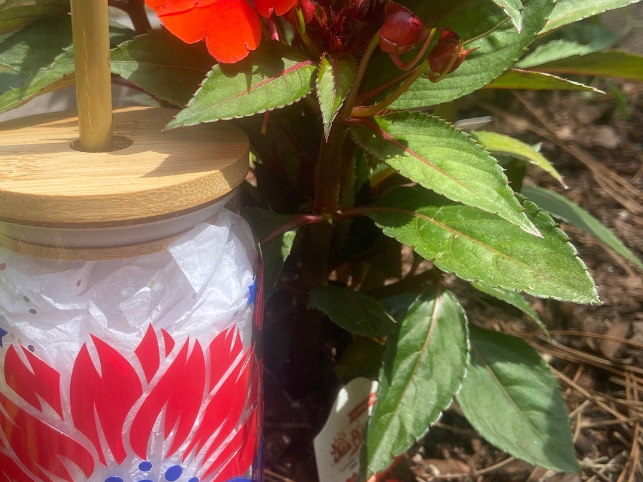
Please tell me the depth of the green serrated leaf seen at (486, 244) as seen from the camera. (in cm)
Answer: 29.1 cm
Does the bamboo lid seen at (95, 180) fall at a range of less than 50 cm from the camera?
Answer: yes
Estimate the camera's range to the spot at (256, 3). (in cm)
Answer: 26.5 cm
